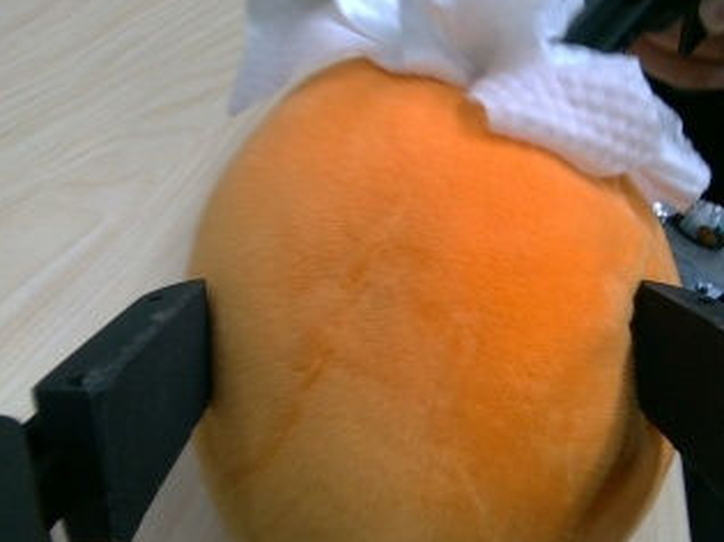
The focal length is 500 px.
Check whether the distance from the camera to the point at (601, 79) exceeds 4 cm. Return JSON.
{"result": true}
Out of the point at (99, 295) and the point at (479, 292), which is closer in? Return JSON.
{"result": "point at (479, 292)"}
Estimate the camera's range to the point at (515, 520). (Unit: cm) Return JSON.
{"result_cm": 7.8}
Along the viewing direction, how far away is the point at (515, 136), in cm? Return JSON.
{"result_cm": 9.0}
